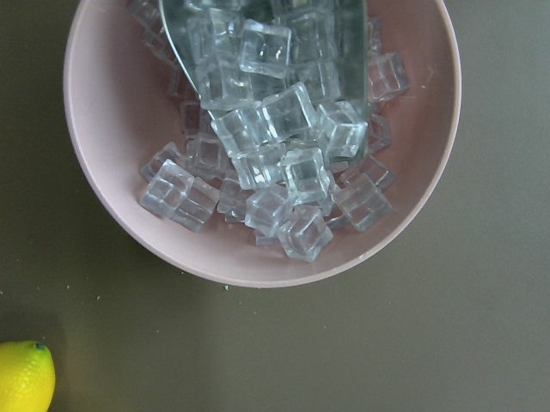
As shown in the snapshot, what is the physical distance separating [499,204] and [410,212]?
143 millimetres

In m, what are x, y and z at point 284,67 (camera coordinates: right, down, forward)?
(0.004, -0.071, 0.206)

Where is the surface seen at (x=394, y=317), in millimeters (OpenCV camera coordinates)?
(95, 90, 318)

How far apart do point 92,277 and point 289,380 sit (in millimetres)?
175

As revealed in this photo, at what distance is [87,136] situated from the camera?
0.20 metres

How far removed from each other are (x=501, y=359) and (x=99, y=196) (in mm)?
328

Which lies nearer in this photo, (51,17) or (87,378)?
(51,17)

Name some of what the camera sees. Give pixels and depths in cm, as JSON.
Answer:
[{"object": "metal scoop", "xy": [352, 52], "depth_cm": 20.8}, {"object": "pink bowl", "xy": [104, 171], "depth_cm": 21.2}]

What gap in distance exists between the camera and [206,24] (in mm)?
204

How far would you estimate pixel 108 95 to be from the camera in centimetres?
22.4

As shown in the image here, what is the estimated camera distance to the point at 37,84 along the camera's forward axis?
28.9cm

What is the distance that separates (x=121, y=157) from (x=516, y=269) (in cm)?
30.5

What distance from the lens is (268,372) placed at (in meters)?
0.32

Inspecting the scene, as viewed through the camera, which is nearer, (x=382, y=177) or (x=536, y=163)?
(x=382, y=177)

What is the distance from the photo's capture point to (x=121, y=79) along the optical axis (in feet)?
0.77

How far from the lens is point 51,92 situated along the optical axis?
29.0 centimetres

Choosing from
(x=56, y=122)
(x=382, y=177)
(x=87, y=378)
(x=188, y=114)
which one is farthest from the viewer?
(x=87, y=378)

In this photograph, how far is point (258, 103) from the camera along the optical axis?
0.685 feet
